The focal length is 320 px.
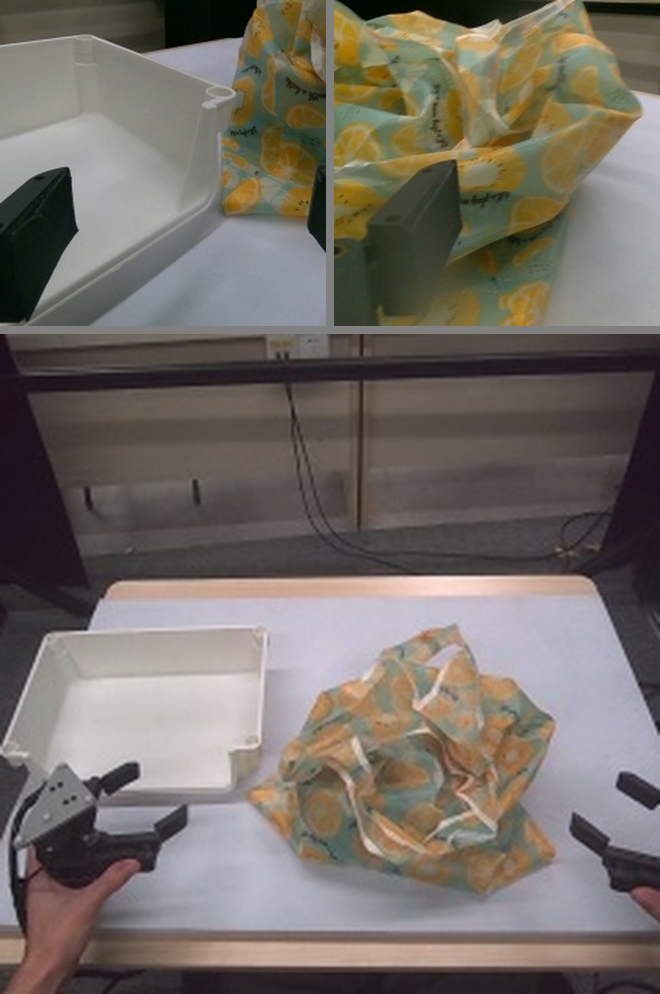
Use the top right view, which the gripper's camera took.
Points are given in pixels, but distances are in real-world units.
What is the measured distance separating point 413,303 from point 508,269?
143 millimetres

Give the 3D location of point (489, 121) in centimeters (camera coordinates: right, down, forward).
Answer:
(-0.4, -2.7, 21.0)

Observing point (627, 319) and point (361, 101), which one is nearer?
point (627, 319)

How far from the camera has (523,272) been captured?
205mm

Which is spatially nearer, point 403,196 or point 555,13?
point 403,196

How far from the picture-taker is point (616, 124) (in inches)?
6.99

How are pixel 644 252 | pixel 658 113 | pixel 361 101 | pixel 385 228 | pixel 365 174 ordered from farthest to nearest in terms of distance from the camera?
pixel 658 113 > pixel 361 101 > pixel 644 252 > pixel 365 174 > pixel 385 228

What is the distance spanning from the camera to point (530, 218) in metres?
0.192

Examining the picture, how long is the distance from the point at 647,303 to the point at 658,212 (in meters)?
0.088

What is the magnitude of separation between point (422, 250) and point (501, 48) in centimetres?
19.0

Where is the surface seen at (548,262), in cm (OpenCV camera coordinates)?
(3.4, 6.6, 20.8)

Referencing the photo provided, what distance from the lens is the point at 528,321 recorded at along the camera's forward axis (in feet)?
0.577

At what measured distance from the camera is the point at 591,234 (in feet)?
0.788

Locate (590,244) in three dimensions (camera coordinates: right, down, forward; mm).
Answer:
(70, 62, 232)

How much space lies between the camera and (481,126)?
0.211m

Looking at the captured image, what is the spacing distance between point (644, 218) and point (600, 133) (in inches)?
4.48

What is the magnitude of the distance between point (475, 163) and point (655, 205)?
0.571 ft

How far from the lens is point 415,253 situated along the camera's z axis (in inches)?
2.81

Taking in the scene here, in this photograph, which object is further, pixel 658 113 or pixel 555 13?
pixel 658 113

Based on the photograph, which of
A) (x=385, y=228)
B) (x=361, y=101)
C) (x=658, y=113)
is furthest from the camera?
(x=658, y=113)

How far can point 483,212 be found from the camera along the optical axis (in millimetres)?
183

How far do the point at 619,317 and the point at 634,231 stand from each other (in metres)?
0.075

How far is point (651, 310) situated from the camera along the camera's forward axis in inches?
7.13
